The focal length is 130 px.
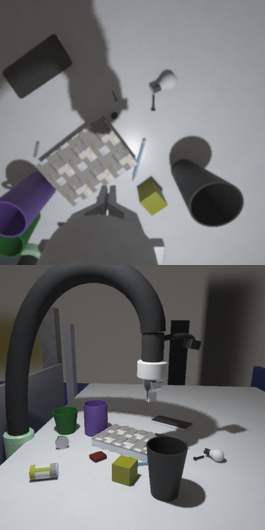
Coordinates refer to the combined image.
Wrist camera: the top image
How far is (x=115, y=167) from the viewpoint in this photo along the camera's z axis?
286 mm

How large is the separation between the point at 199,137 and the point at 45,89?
0.367m

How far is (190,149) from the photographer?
317 mm

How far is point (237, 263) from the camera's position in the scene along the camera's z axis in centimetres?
40.2

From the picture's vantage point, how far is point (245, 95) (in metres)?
0.301

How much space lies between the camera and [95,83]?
0.881 feet

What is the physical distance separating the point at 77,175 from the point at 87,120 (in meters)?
0.132

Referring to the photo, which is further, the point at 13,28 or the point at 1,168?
the point at 1,168

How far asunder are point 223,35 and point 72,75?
31.6cm

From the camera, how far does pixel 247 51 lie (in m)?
0.283

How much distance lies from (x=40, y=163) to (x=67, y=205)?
5.61 inches

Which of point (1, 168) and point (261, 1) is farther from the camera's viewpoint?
point (1, 168)

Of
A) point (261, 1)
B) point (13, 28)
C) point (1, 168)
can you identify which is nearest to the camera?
point (13, 28)

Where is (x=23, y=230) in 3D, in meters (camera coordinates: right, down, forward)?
(-0.204, 0.184, 0.213)

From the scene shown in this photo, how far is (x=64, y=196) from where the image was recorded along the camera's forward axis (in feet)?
0.955

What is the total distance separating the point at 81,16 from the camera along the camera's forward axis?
0.241 meters

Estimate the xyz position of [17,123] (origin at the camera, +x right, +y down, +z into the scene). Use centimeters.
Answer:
(-27.6, -2.2, 27.1)
